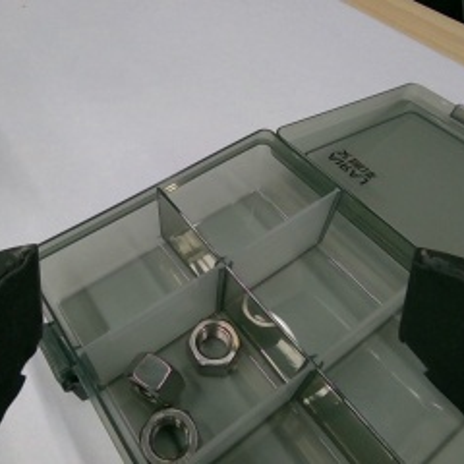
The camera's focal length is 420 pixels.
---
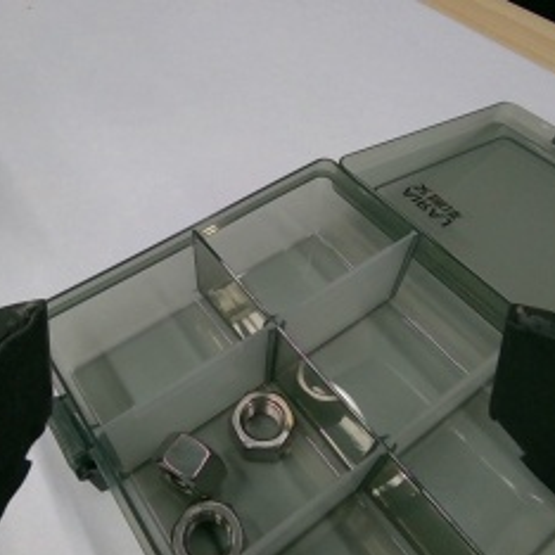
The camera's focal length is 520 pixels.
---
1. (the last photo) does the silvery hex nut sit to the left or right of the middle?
Left.
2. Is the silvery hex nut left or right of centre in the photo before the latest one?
Left.
